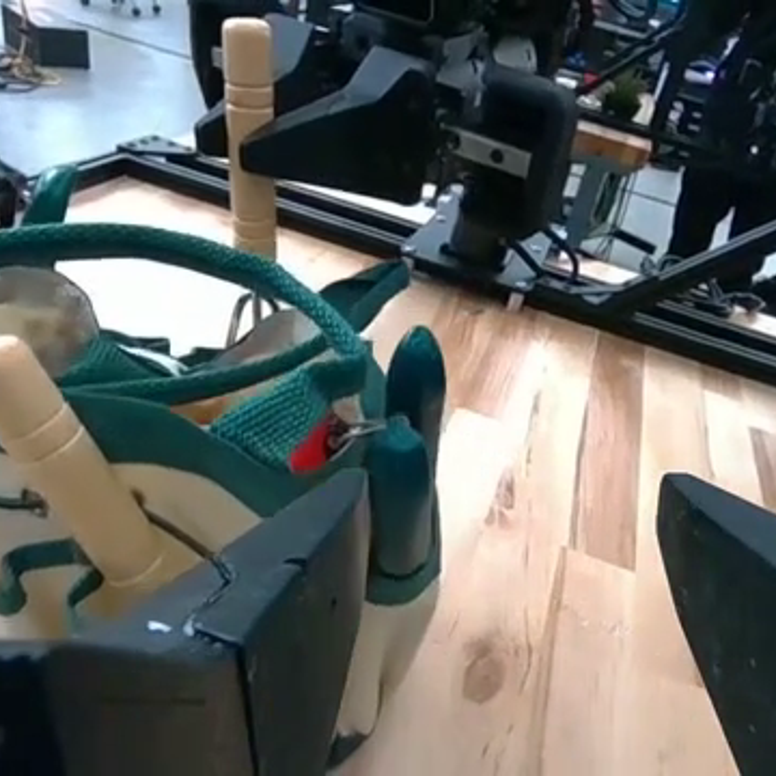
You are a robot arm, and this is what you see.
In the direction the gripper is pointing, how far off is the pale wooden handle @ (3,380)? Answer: 28 millimeters.
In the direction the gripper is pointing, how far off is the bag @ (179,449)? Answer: 44 millimeters.
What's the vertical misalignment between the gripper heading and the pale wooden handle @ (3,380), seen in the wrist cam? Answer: 13 millimeters up.
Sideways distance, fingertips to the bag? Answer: 70 millimeters to the left.
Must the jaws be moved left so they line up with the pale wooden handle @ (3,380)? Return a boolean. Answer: True
